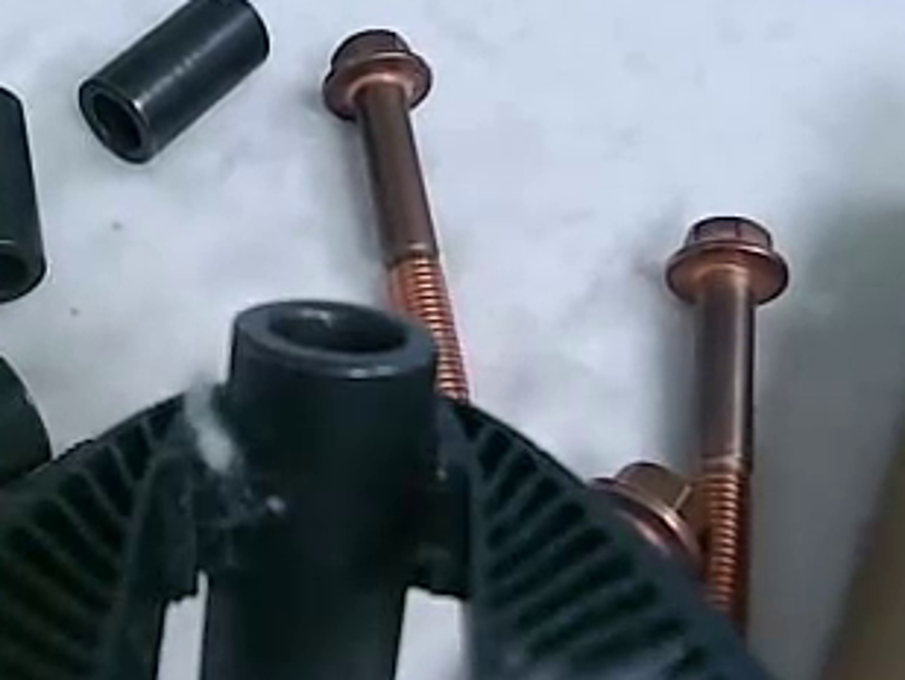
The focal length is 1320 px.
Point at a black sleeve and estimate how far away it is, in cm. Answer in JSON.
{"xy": [323, 537], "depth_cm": 12.3}
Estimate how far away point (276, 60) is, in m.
0.254
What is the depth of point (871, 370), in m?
0.235
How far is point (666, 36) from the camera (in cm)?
27.6
